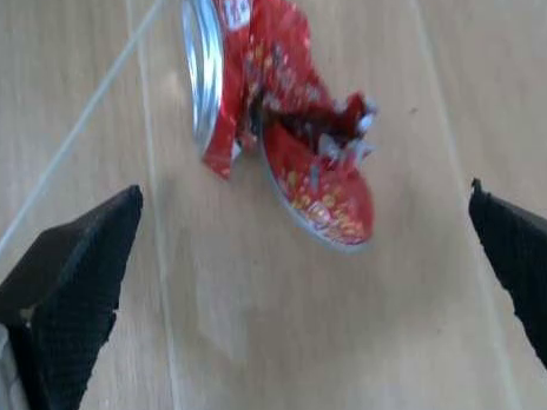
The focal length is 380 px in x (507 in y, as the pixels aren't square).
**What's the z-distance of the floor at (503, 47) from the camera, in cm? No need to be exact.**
approximately 21 centimeters

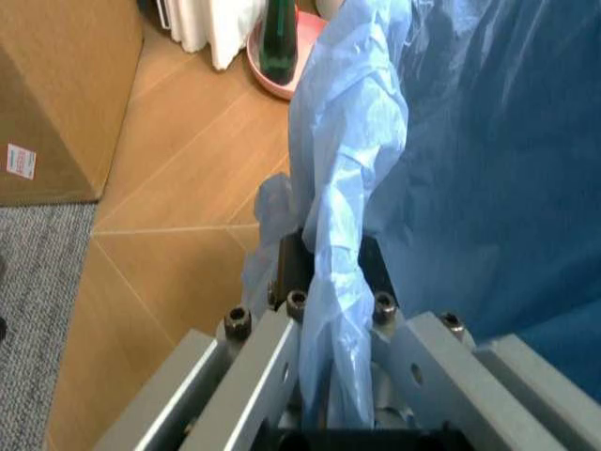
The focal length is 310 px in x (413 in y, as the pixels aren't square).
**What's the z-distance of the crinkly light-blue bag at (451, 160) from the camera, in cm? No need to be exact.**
approximately 22 centimeters

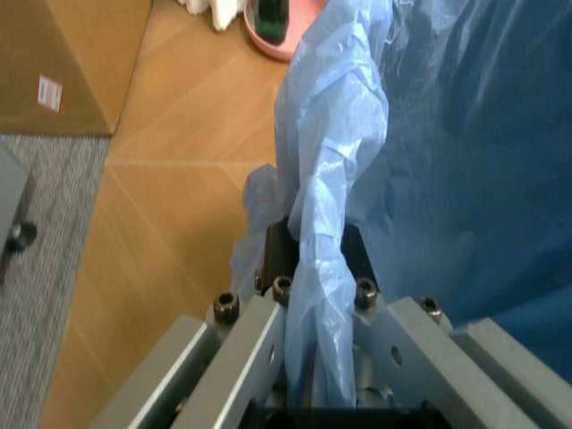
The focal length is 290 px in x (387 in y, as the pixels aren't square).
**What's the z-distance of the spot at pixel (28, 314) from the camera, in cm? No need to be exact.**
approximately 41 centimeters

